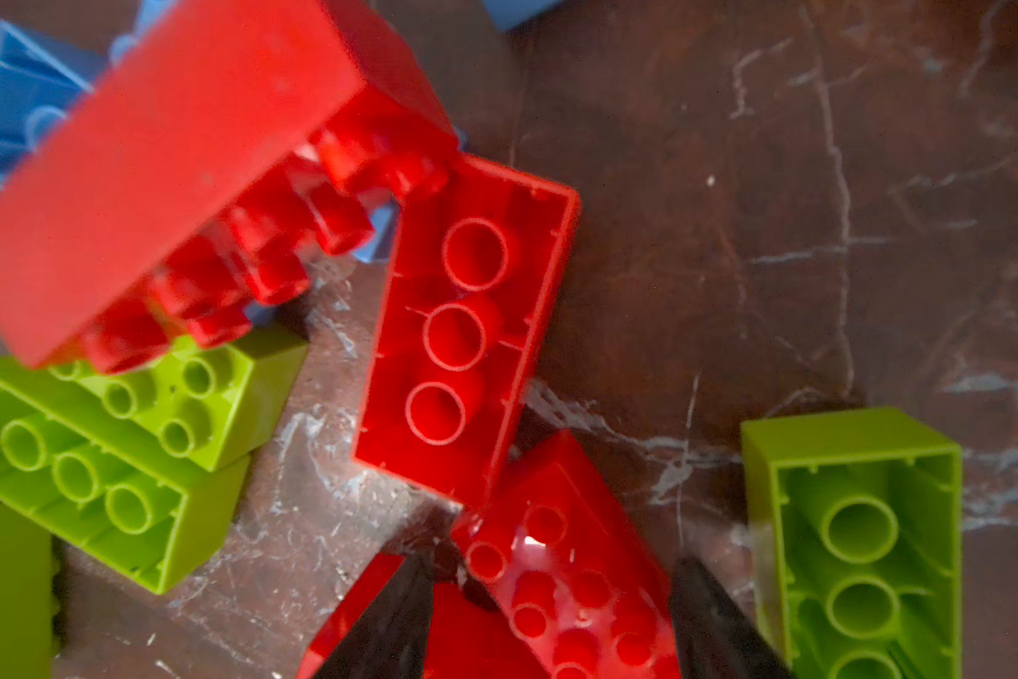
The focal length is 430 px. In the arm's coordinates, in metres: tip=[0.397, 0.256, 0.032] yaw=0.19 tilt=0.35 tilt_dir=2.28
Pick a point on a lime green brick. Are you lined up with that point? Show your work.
Lime green brick: pixel (208, 400)
Where the gripper would land: (539, 575)
Gap right in the image ~ -0.079 m
Gap up in the image ~ 0.034 m
Image right, in the arm's axes = (cos(yaw), sin(yaw)) = (cos(0.19), sin(0.19)) = (0.982, 0.189)
Image up, in the arm's axes = (-sin(yaw), cos(yaw)) = (-0.189, 0.982)
Move = gap right * image right + gap up * image up = -0.079 * (0.982, 0.189) + 0.034 * (-0.189, 0.982) = (-0.084, 0.018) m
New position = tip + move = (0.397, 0.256) + (-0.084, 0.018) = (0.313, 0.274) m
Distance to move = sqrt((-0.084)**2 + 0.018**2) = 0.086 m
Lined up (within 0.02 m)? 0.086 >= 0.02, so no
